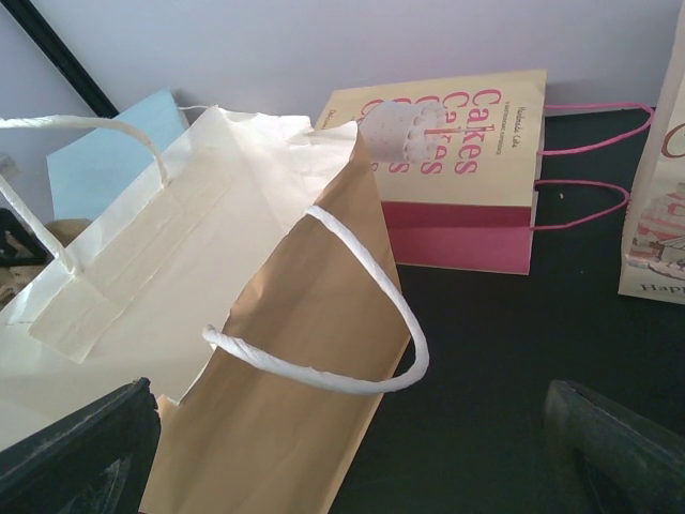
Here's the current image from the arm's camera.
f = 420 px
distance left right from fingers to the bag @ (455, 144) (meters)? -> Estimate: 0.113 m right.
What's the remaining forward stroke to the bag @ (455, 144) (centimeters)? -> 37.6 cm.
